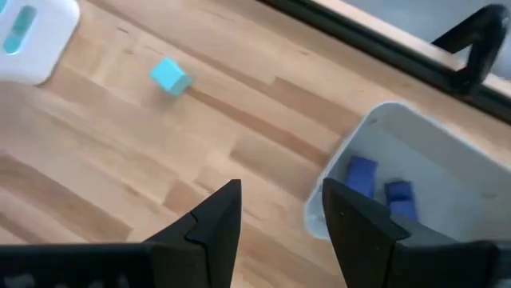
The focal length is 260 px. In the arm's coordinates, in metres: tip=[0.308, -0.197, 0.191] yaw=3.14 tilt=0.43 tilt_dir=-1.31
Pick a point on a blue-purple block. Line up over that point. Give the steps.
Blue-purple block: pixel (359, 180)
Where the gripper would land: (290, 170)
Error right in the picture ≈ 0.073 m
Error up in the picture ≈ -0.010 m
Picture right, in the arm's axes = (cos(yaw), sin(yaw)) = (cos(3.14), sin(3.14)) = (-1.000, 0.002)
Picture up, in the arm's axes = (-sin(yaw), cos(yaw)) = (-0.002, -1.000)
Move = error right × picture right + error up × picture up = 0.073 × (-1.000, 0.002) + (-0.010) × (-0.002, -1.000) = (-0.073, 0.010) m
Goal = tip + move = (0.308, -0.197) + (-0.073, 0.010) = (0.235, -0.187) m
Length of the move = √((-0.073)² + 0.010²) = 0.074 m
Lined up before moving (within 0.02 m)? 0.074 ≥ 0.02, so no
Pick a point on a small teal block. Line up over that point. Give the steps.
Small teal block: pixel (169, 75)
Where the gripper would land: (290, 170)
Error right in the picture ≈ -0.135 m
Error up in the picture ≈ 0.108 m
Picture right, in the arm's axes = (cos(yaw), sin(yaw)) = (cos(3.14), sin(3.14)) = (-1.000, 0.002)
Picture up, in the arm's axes = (-sin(yaw), cos(yaw)) = (-0.002, -1.000)
Move = error right × picture right + error up × picture up = -0.135 × (-1.000, 0.002) + 0.108 × (-0.002, -1.000) = (0.135, -0.108) m
Goal = tip + move = (0.308, -0.197) + (0.135, -0.108) = (0.443, -0.305) m
Length of the move = √(0.135² + (-0.108)²) = 0.173 m
Lined up before moving (within 0.02 m)? 0.173 ≥ 0.02, so no
